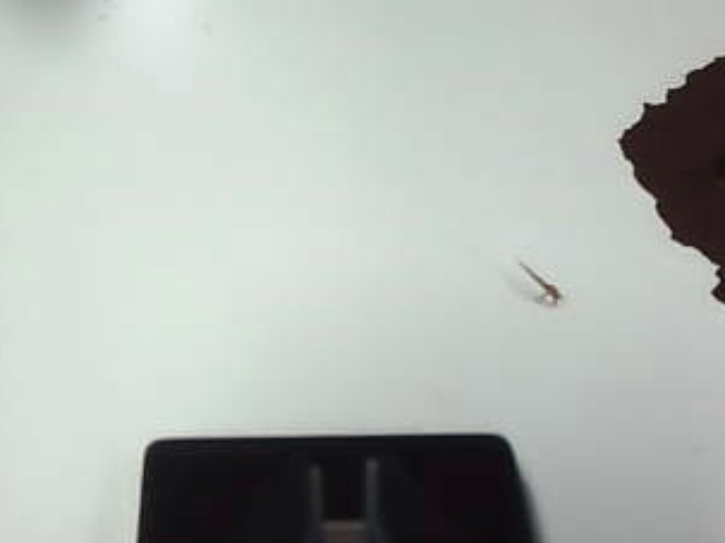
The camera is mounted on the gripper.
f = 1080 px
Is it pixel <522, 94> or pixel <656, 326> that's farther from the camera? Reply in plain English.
Pixel <522, 94> sits farther back.
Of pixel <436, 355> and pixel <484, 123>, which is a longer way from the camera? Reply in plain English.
Pixel <484, 123> is the farther one.
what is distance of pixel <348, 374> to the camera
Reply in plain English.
181 millimetres or so.
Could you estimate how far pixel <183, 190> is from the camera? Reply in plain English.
Maybe 204 millimetres.
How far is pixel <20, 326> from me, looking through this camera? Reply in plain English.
Close to 179 millimetres.
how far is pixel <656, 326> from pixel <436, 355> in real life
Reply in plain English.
Looks like 41 millimetres.
